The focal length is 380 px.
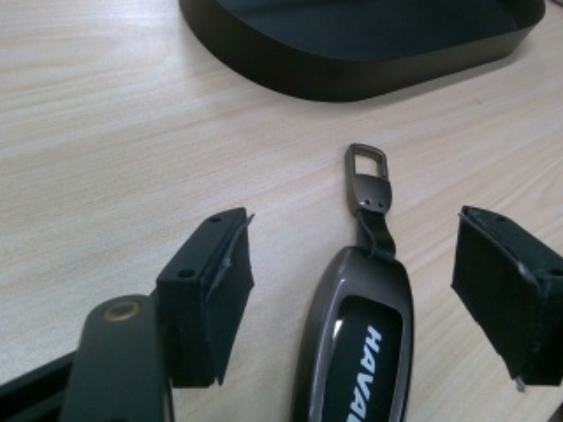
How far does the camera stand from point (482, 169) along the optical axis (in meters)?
0.216

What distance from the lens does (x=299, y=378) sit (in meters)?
0.128

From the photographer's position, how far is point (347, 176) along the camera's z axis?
188 millimetres

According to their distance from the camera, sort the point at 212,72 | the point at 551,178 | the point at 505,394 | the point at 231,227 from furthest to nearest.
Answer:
the point at 551,178 → the point at 212,72 → the point at 505,394 → the point at 231,227

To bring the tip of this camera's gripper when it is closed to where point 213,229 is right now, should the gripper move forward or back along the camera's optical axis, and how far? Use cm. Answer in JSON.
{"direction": "back", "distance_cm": 2.1}

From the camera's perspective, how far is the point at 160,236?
0.152 metres

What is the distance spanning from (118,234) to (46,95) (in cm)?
7.4

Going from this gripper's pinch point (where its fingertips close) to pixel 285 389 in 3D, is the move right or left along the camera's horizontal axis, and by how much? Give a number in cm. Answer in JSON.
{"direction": "left", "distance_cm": 1.8}

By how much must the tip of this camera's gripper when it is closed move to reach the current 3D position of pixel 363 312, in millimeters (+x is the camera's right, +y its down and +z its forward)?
(9, 29, 23)

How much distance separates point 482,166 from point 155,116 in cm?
18.1

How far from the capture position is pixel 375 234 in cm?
15.7

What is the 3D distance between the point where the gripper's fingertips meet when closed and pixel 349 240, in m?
0.060

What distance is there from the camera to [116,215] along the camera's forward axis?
15.2 cm

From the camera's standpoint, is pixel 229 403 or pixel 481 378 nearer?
pixel 229 403

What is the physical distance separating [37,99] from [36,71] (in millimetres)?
16

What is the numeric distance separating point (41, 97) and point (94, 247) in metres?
0.075

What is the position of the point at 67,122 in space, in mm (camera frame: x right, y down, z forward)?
(-89, -37, 168)

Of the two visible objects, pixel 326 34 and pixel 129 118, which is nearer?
pixel 129 118

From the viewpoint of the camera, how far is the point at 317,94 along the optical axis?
8.06 inches

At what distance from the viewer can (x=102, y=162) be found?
16.2 cm

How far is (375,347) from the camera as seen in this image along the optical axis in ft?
0.429

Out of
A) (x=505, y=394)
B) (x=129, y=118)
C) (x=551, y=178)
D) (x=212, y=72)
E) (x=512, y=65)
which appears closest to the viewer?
(x=505, y=394)

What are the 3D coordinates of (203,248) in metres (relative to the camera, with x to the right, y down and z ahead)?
(-0.016, 0.008, 0.083)

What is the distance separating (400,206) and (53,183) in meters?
0.150

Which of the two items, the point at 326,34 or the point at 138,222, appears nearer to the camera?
the point at 138,222

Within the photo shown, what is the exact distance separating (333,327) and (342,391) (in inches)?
0.79

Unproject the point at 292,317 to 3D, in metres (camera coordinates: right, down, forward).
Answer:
(0.005, 0.041, 0.148)
